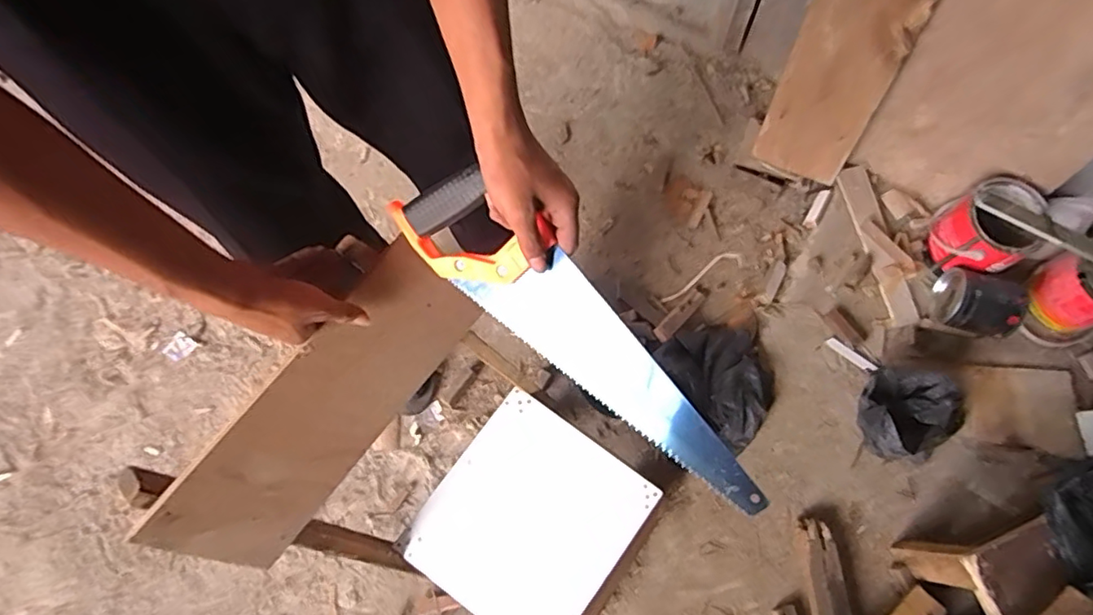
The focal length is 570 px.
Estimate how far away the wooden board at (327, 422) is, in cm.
62.8
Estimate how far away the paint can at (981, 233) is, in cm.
109.6
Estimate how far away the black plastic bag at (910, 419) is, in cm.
101.2
